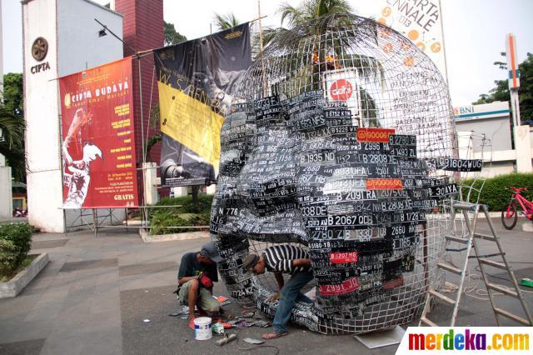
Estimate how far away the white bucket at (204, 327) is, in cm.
508.2
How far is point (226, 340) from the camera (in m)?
4.977
